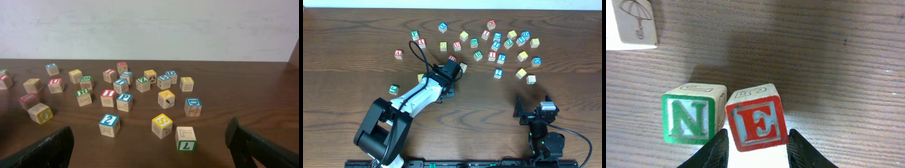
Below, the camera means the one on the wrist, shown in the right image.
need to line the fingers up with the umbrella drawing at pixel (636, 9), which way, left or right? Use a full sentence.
With respect to the fingers, the umbrella drawing at pixel (636, 9) is located on the left.
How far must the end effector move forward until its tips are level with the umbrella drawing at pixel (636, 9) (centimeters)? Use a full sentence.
Counting only the direction the gripper points, the umbrella drawing at pixel (636, 9) is ahead of the jaw tips by 2.5 cm.
